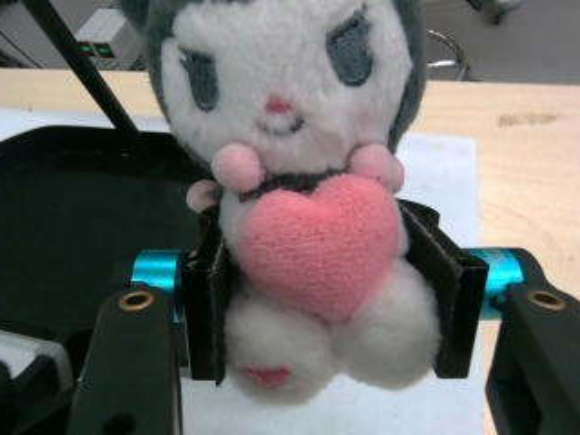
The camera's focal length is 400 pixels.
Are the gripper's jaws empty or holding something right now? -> Holding something
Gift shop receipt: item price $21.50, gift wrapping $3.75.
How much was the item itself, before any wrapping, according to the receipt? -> $21.50
Tell me how far into the scene the point at 568,229 sits, measured from the camera. Report lengths in m. -> 0.265 m
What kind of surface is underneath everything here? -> It's a light wooden table, partly covered by a white sheet.
Which is further off, the point at 77,309 or the plush toy at pixel 303,218? -> the point at 77,309
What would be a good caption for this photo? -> A robot gripper holds a soft plush character with a pink heart on its front.
